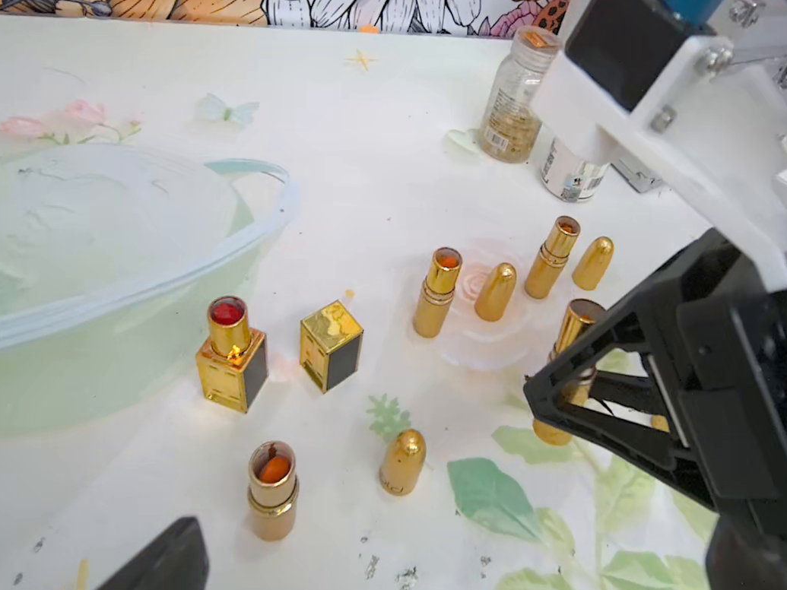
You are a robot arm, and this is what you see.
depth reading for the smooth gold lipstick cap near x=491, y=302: 33 centimetres
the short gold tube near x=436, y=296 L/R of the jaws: Left
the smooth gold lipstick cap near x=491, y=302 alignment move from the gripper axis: 2 centimetres to the right / 8 centimetres down
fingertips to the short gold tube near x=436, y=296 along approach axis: 19 centimetres
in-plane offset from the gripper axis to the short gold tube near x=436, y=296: 2 centimetres to the left / 6 centimetres down
